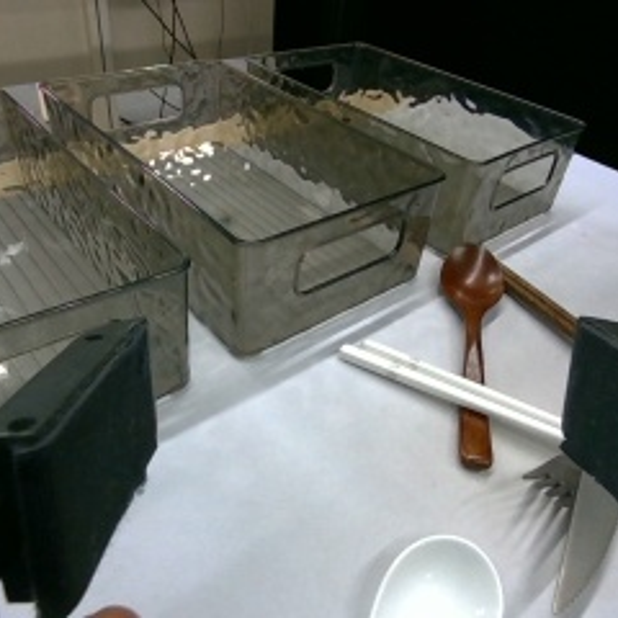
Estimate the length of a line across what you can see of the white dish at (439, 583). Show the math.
Actual size ≈ 4.2 cm
Edge pixels: (384, 576), (498, 576)
Apparent size = 498 - 384 = 114 px
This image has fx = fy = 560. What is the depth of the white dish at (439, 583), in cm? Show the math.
Distance = focal length · actual size / apparent size = 560 · 4.2 / 114 = 20.6 cm
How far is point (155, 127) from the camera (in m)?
0.48
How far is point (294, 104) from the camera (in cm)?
43.3
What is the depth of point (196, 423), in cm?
27.2
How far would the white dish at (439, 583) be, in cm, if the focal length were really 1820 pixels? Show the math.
Distance = focal length · actual size / apparent size = 1820 · 4.2 / 114 = 67.1 cm
